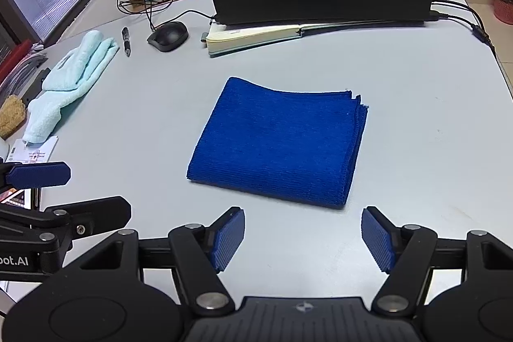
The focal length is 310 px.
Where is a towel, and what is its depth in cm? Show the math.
Pixel: (280, 141)
Opposite edges: (206, 124), (358, 153)
Size in the image = sqrt((358 - 206)^2 + (153 - 124)^2) = 155 px
Actual size: about 16.6 cm
Distance = focal length * actual size / size in the image = 310 * 16.6 / 155 = 33.2 cm
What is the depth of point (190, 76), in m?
0.427
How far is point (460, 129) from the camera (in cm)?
29.3
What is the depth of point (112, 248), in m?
0.073
